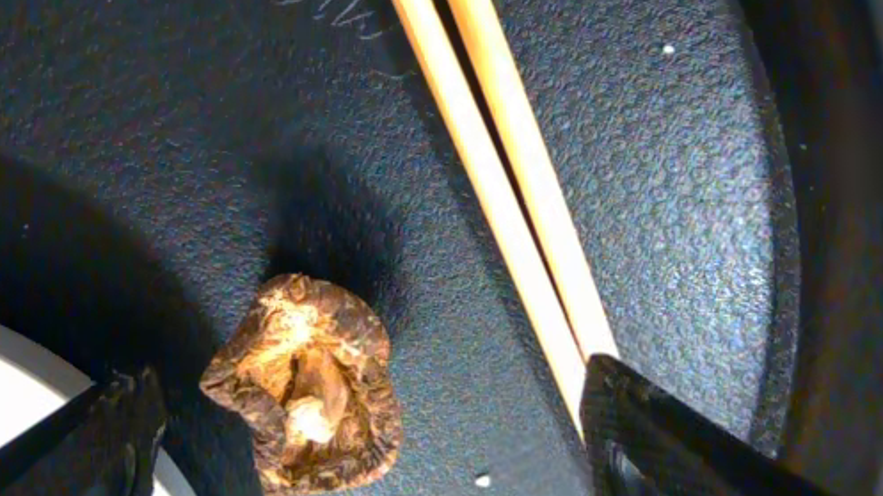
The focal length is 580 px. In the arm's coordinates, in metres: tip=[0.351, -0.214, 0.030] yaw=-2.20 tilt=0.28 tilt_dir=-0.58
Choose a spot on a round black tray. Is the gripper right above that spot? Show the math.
Round black tray: pixel (123, 130)
Where the gripper would land: (372, 342)
Error right in the picture ≈ -0.053 m
Error up in the picture ≈ 0.038 m
Picture right, in the arm's axes = (cos(yaw), sin(yaw)) = (cos(-2.20), sin(-2.20)) = (-0.589, -0.808)
Picture up, in the arm's axes = (-sin(yaw), cos(yaw)) = (0.808, -0.589)
Move = error right × picture right + error up × picture up = -0.053 × (-0.589, -0.808) + 0.038 × (0.808, -0.589) = (0.062, 0.020) m
New position = tip + move = (0.351, -0.214) + (0.062, 0.020) = (0.413, -0.194) m
Length of the move = √(0.062² + 0.020²) = 0.065 m
Lined up (within 0.02 m)? 0.065 ≥ 0.02, so no
